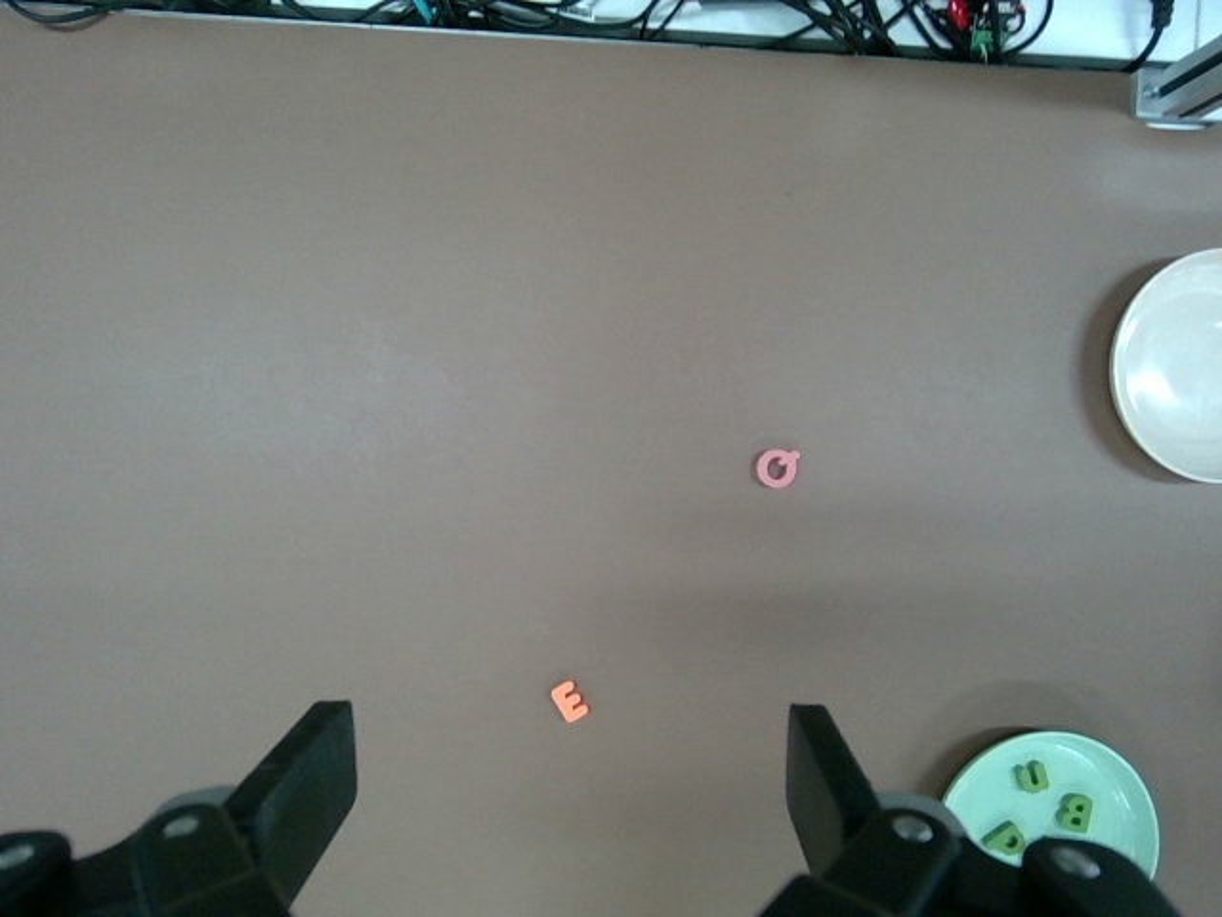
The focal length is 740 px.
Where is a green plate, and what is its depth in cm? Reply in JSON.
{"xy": [1127, 784], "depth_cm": 63.1}
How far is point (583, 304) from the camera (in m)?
0.616
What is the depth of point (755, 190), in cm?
62.2
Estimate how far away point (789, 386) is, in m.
0.628
